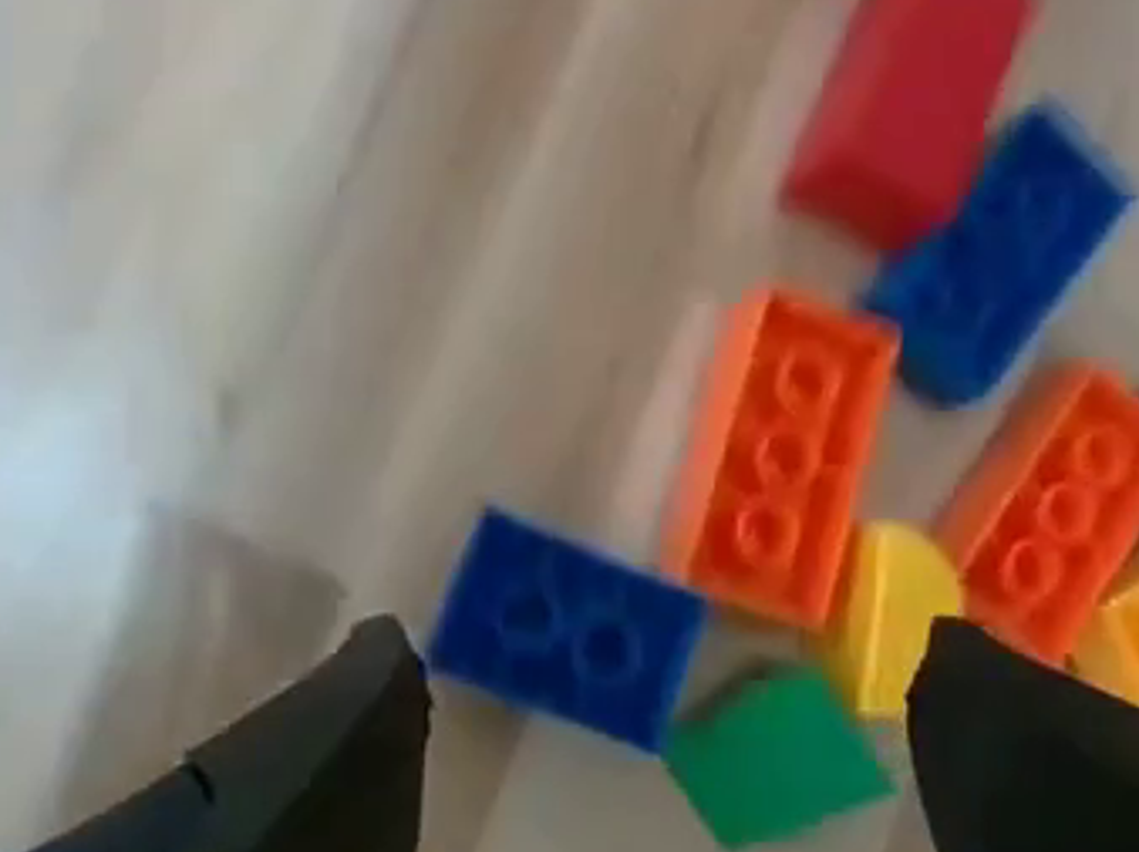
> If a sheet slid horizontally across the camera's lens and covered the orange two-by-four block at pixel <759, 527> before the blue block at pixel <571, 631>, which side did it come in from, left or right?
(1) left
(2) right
(2)
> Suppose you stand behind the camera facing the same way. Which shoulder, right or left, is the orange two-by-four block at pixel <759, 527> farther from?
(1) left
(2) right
(1)
